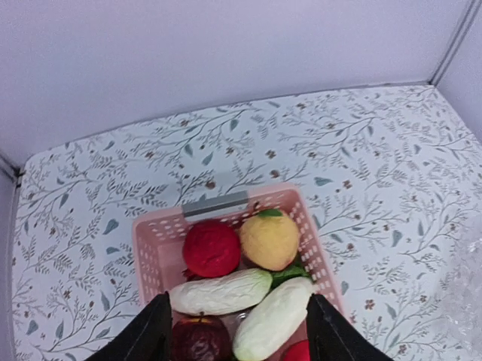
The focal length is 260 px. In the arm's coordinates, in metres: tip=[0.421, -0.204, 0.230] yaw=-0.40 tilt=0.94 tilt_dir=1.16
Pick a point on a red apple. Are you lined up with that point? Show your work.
Red apple: at (199, 338)
Where the gripper would land if it went straight down: (236, 305)
Error right in the image ≈ -0.039 m
Error up in the image ≈ -0.038 m
Image right, in the arm's axes = (cos(yaw), sin(yaw)) = (cos(-0.40), sin(-0.40)) = (0.921, -0.389)
Image up, in the arm's axes = (-sin(yaw), cos(yaw)) = (0.389, 0.921)
Move = error right × image right + error up × image up = -0.039 × (0.921, -0.389) + (-0.038) × (0.389, 0.921) = (-0.051, -0.020) m
Target = tip + move = (0.421, -0.204) + (-0.051, -0.020) = (0.370, -0.224) m
Distance to move = √((-0.051)² + (-0.020)²) = 0.055 m
Lined up (within 0.02 m)? 0.055 ≥ 0.02, so no
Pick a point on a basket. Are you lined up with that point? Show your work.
Basket: at (161, 229)
Where the gripper would land if it went straight down: (236, 305)
Error right in the image ≈ -0.097 m
Error up in the image ≈ 0.090 m
Image right, in the arm's axes = (cos(yaw), sin(yaw)) = (cos(-0.40), sin(-0.40)) = (0.921, -0.389)
Image up, in the arm's axes = (-sin(yaw), cos(yaw)) = (0.389, 0.921)
Move = error right × image right + error up × image up = -0.097 × (0.921, -0.389) + 0.090 × (0.389, 0.921) = (-0.054, 0.121) m
Target = tip + move = (0.421, -0.204) + (-0.054, 0.121) = (0.367, -0.083) m
Distance to move = √((-0.054)² + 0.121²) = 0.133 m
Lined up (within 0.02 m)? 0.133 ≥ 0.02, so no
